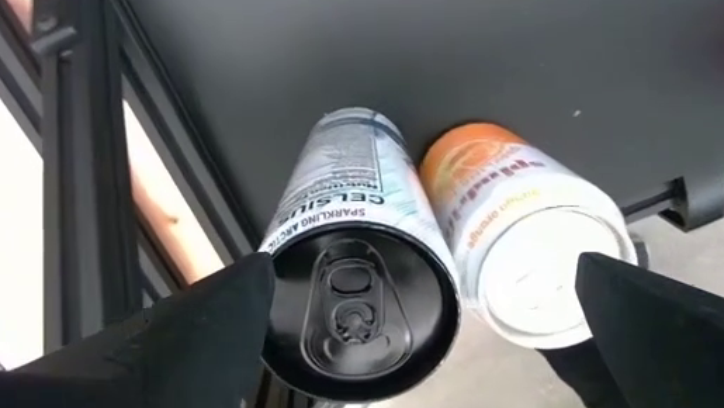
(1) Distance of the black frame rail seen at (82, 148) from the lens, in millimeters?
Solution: The black frame rail seen at (82, 148) sits about 171 millimeters away.
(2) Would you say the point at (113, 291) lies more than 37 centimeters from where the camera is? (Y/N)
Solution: N.
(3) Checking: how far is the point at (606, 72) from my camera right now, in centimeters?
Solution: Depth: 27 centimeters.
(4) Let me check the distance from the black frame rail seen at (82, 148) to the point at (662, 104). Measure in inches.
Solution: Best guess: 12 inches.
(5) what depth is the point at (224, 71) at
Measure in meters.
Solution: Roughly 0.26 meters from the viewpoint.
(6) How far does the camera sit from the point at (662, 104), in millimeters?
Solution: I'd estimate 276 millimeters.
